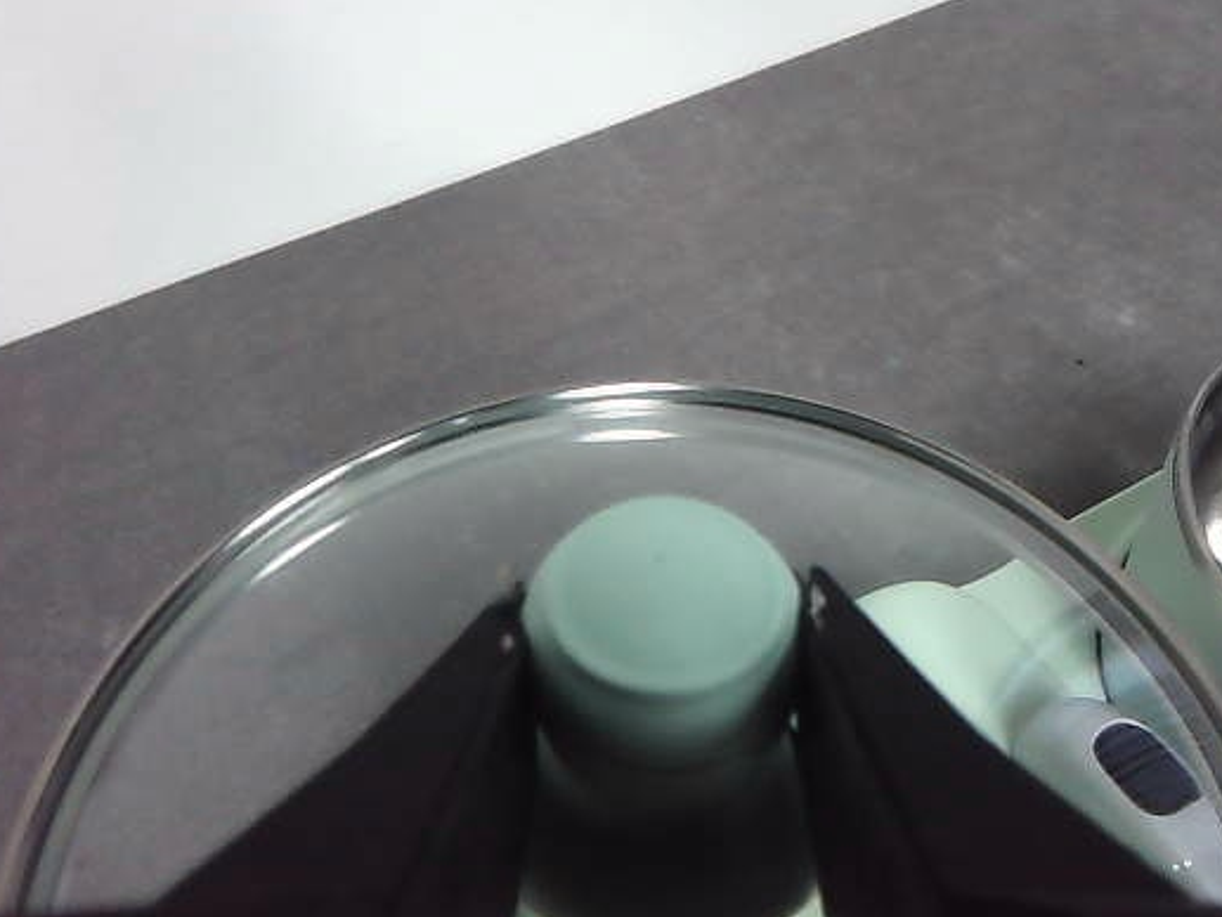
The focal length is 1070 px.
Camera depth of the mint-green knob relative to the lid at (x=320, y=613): closer.
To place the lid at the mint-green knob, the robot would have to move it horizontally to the right in the image.
